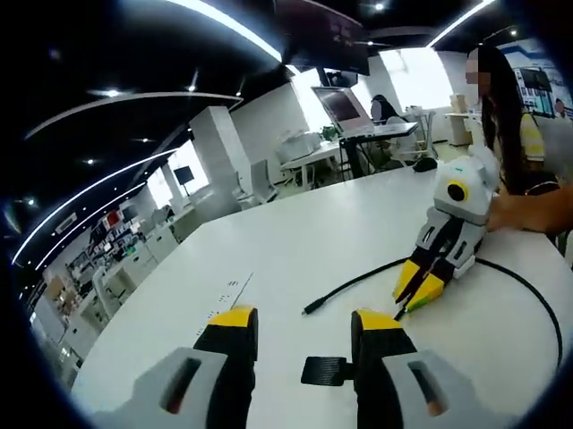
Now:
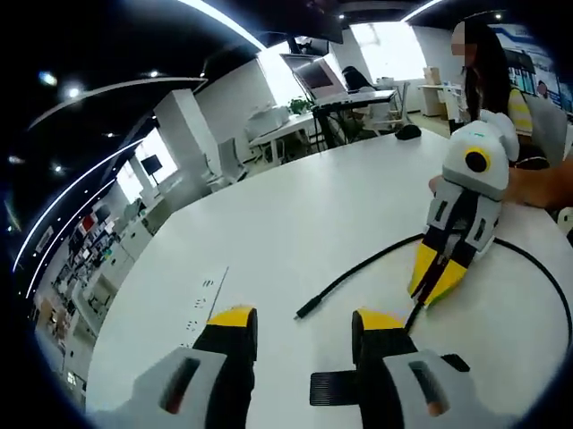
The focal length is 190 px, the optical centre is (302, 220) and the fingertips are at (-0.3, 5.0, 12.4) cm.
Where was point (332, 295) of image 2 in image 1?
[335, 298]
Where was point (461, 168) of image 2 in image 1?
[446, 198]
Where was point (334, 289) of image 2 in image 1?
[338, 293]
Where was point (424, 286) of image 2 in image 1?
[409, 295]
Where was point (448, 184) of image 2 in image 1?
[438, 212]
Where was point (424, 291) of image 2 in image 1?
[408, 299]
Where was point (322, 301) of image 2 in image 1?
[327, 302]
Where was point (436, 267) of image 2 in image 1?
[420, 280]
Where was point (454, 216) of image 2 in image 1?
[440, 239]
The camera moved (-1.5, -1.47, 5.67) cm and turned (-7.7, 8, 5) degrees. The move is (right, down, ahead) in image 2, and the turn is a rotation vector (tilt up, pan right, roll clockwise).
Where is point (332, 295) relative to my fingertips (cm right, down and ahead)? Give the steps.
Match in image 1: (335, 298)
Lens distortion: small
With the camera's turn undone = (335, 298) rotated by (7.7, -8, -5) degrees = (312, 267)
Shift in y = 267 - 295 = -28 px
Pixels from centre = 267 - 220 = 47 px
Depth = (focal length * move down - pixels from centre * move ahead) / shift = (190 * (-1.47) - 47 * 5.67) / (-28) = (-279.3 - 266.49) / (-28) = -545.79 / (-28) = 19.5 cm
Right of the camera ~ 3.3 cm
Down from the camera ~ 8.3 cm
From the fingertips = (right, down, depth) - fingertips = (3.3, 8.3, 19.5) - (-0.3, 5.0, 12.4) = (3.6, 3.3, 7.1) cm
Is that point where the fingertips would close? no
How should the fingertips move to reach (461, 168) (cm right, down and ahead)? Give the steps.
Match in image 1: (446, 198)
Lens distortion: too large to triangulate
Depth ~ 13.0 cm
Right of the camera ~ 15.5 cm
Down from the camera ~ -5.1 cm
From the fingertips = (right, down, depth) - fingertips = (15.5, -5.1, 13.0) - (-0.3, 5.0, 12.4) = (15.8, -10.1, 0.6) cm
Is that point where the fingertips would close? no
